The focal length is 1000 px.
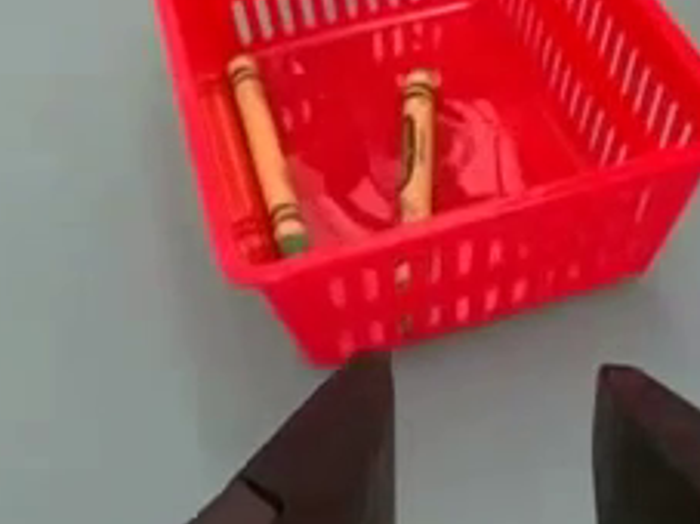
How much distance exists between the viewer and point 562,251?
0.224m

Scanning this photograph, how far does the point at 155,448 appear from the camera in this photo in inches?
9.45

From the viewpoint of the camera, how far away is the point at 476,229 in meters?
0.201

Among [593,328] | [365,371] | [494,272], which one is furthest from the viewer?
[593,328]

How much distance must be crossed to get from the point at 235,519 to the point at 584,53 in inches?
8.60

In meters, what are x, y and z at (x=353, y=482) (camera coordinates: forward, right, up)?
(0.077, 0.000, -0.017)

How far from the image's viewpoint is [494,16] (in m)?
0.317

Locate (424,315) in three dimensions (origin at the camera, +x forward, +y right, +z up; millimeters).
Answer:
(233, 18, -12)

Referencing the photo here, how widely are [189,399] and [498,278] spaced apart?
0.081 m

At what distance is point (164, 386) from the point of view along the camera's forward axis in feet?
0.824

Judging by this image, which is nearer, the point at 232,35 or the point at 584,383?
the point at 584,383

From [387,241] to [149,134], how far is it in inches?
5.46

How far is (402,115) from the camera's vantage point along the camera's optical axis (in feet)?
0.938

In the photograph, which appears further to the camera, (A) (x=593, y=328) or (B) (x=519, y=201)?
(A) (x=593, y=328)

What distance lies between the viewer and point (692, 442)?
83 mm

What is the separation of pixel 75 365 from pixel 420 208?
0.317 ft

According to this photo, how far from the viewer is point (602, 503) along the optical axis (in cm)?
9.5

